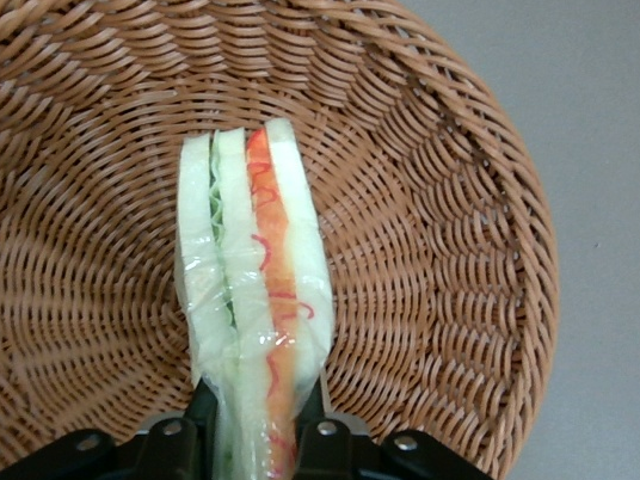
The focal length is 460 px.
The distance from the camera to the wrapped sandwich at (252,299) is 14.3 cm.
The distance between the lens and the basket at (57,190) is 21.0 cm.
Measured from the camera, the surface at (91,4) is 16.5 cm away.
